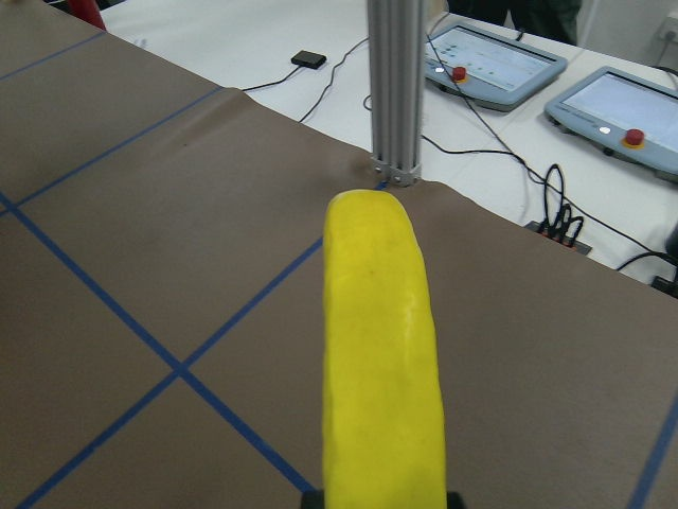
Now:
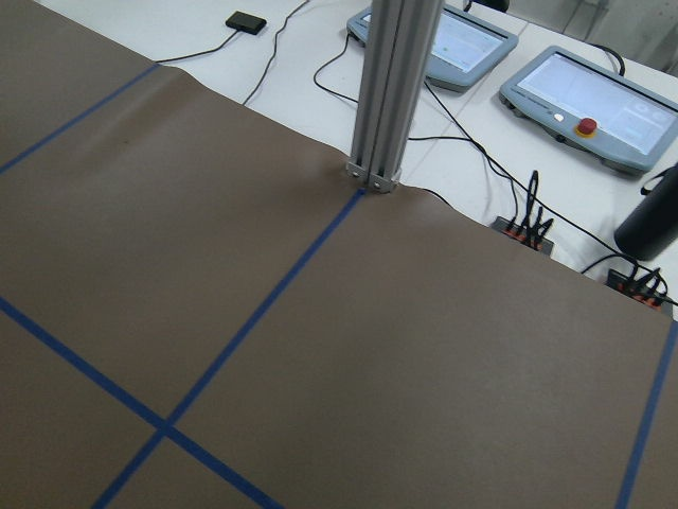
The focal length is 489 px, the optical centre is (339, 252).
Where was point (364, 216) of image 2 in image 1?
hidden
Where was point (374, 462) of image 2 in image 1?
hidden
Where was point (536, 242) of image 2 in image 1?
[570, 244]
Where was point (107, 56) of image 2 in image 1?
[183, 81]
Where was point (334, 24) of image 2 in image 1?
hidden
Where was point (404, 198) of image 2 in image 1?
[424, 191]
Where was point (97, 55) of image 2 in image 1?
[175, 81]
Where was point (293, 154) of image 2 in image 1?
[327, 154]
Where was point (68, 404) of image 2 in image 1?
[104, 344]
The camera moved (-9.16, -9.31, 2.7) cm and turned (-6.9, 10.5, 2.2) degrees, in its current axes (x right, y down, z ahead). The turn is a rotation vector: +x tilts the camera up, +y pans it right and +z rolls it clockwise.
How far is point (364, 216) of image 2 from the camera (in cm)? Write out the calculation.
Match in image 1: hidden, so can't triangulate
Depth by eye ≈ 59.8 cm
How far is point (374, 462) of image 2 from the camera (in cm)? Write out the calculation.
Match in image 1: hidden, so can't triangulate
Depth by eye ≈ 45.0 cm
